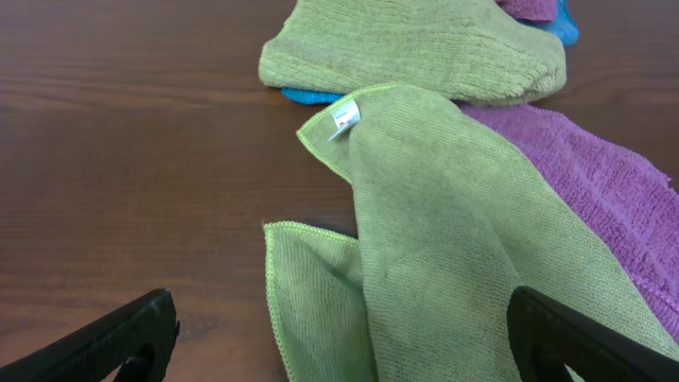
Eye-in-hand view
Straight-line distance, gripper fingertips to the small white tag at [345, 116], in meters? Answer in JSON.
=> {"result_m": 0.18}
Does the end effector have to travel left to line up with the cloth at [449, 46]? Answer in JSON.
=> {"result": false}
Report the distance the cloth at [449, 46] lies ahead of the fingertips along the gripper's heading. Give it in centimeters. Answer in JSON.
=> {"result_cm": 21}
